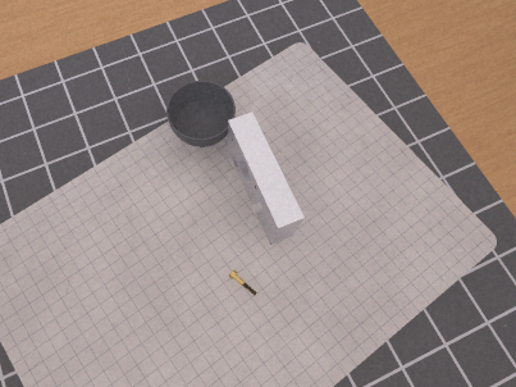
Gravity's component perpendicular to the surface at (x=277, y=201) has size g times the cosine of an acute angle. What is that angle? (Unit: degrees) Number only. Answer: 0
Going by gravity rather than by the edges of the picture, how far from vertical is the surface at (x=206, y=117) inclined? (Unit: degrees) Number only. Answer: 90
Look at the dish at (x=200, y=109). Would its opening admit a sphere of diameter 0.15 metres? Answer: Nope.
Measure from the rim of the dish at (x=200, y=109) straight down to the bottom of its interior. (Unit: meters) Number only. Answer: 0.02
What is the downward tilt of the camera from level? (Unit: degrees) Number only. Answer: 67
